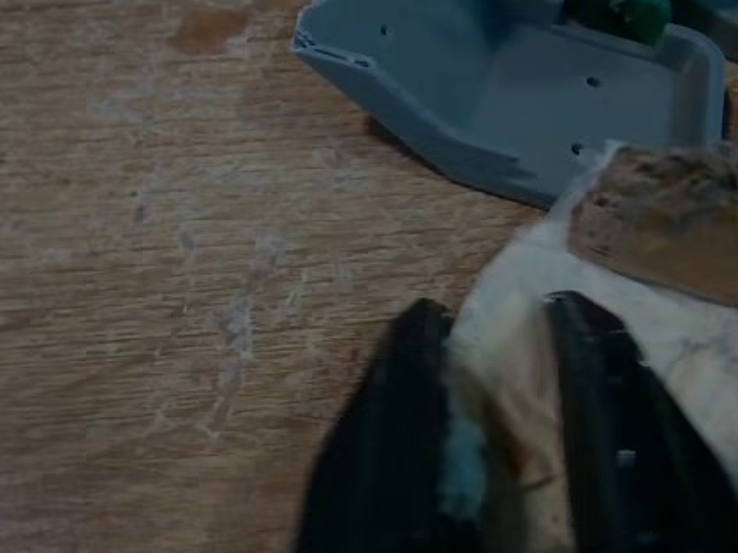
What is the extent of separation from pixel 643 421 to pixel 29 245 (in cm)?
10.3

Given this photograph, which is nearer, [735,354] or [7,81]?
[735,354]

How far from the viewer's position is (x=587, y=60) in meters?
0.148

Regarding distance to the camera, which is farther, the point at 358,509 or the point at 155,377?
the point at 155,377

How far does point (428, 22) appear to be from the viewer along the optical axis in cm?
13.9

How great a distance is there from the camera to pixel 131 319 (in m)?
0.121

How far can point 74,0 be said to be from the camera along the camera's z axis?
6.12 inches

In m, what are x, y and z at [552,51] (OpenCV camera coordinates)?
(0.040, -0.049, 0.149)

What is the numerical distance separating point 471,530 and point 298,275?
0.171 feet

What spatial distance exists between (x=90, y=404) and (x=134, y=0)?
0.091 metres

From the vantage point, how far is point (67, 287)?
124 millimetres

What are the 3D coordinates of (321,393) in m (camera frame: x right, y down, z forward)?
(-0.007, 0.018, 0.115)

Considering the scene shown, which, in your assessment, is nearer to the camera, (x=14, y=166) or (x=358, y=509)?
(x=358, y=509)

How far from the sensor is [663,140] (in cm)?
13.9

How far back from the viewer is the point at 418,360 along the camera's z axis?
0.088 meters

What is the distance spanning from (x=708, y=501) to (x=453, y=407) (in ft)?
0.119

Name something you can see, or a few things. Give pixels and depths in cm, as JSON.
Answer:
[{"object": "brown scrap", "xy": [661, 226], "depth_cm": 11.2}]

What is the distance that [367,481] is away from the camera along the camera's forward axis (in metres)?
0.073
